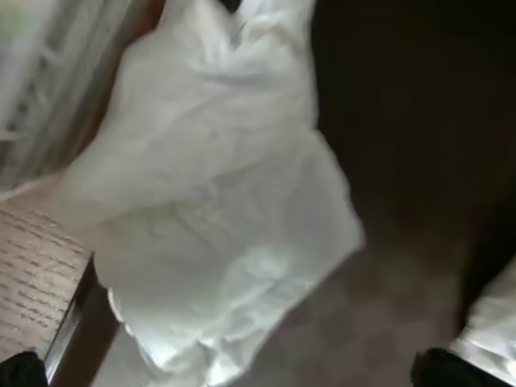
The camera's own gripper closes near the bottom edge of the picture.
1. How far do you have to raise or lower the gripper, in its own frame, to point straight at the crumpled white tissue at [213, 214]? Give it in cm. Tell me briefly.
3.2 cm up in the tool frame.
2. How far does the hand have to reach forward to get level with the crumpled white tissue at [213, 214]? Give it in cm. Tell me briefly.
Approx. 1.8 cm.
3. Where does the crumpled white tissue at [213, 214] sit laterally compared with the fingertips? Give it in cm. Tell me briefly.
0.2 cm to the left, approximately.
